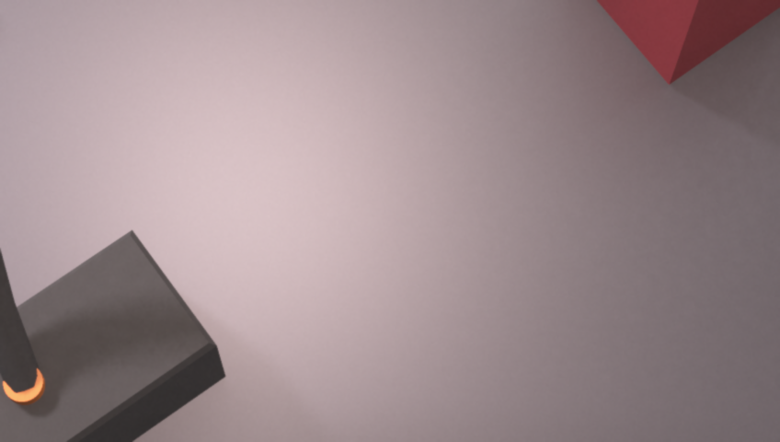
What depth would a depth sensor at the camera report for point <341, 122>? 77 cm
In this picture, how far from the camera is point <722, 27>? 75 cm
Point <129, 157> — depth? 76 cm
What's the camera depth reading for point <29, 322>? 69 cm
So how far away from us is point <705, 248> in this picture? 75 cm
